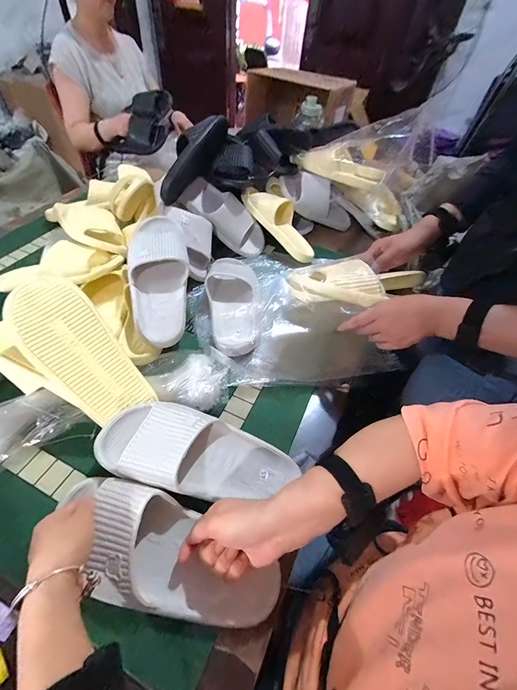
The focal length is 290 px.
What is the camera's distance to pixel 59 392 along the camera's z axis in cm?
42.5

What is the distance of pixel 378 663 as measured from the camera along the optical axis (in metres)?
0.224

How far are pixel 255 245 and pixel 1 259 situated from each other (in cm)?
60.4

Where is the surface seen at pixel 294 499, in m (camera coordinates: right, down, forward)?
(0.036, 0.156, 0.292)

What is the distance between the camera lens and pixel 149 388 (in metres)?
0.449

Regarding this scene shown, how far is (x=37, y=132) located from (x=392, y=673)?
9.760 feet

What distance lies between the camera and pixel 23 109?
1953 mm

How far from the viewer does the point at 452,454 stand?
0.281 meters

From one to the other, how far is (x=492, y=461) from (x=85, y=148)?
1.602 meters

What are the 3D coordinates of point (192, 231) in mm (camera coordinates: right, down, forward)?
(-145, -249, 636)

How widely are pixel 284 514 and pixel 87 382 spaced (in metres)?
0.315

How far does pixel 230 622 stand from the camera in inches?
11.90

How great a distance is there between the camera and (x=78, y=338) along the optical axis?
0.417 meters

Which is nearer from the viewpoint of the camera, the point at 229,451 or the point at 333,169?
the point at 229,451

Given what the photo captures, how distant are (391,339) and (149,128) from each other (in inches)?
43.48

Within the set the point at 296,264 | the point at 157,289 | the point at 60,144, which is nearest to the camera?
the point at 157,289

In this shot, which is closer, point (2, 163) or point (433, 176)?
point (433, 176)

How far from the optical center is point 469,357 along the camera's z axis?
1.435 feet

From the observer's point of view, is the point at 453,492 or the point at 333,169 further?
the point at 333,169

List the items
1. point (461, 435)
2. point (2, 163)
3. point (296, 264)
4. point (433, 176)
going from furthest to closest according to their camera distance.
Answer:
point (2, 163)
point (433, 176)
point (296, 264)
point (461, 435)

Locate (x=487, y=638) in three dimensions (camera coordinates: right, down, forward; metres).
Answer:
(0.141, 0.181, 0.178)

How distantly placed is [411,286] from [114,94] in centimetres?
137.5

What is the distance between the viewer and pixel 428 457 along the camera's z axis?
303mm
